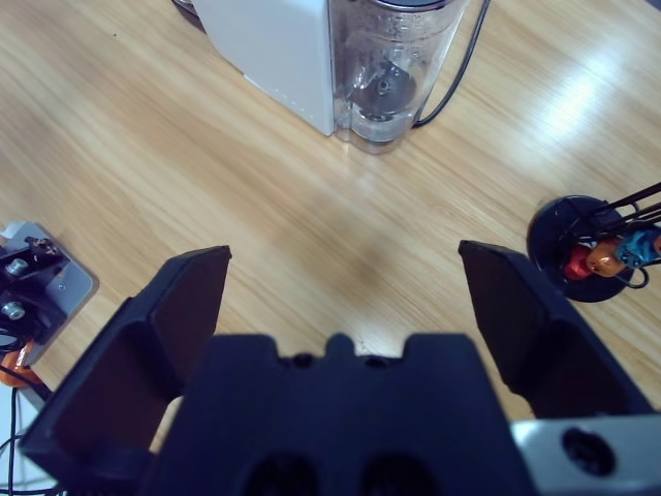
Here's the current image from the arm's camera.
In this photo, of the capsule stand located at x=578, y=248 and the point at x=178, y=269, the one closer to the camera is the point at x=178, y=269.
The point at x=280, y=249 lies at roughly 320 millimeters from the camera.
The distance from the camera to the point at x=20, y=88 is 354 millimeters.
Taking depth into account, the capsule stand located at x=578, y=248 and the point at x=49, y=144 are 571 millimeters apart.
